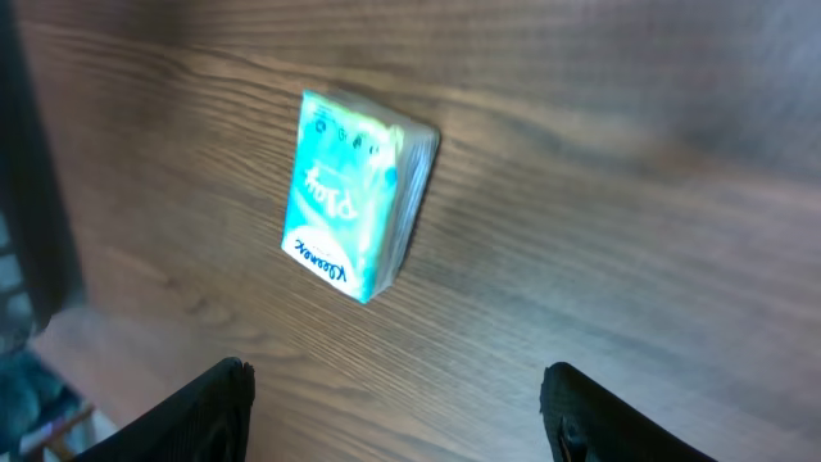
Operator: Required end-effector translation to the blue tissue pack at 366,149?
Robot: Left by 1.5 cm / up by 3.5 cm / forward by 7.5 cm.
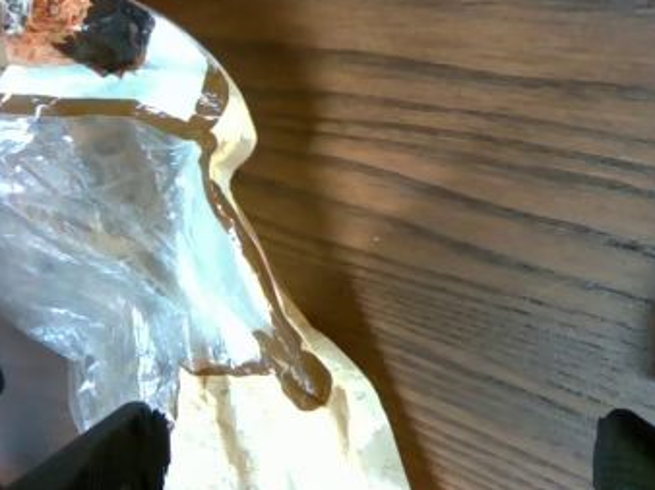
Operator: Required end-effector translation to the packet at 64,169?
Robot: Left by 6.4 cm / up by 2.7 cm / forward by 4.1 cm.
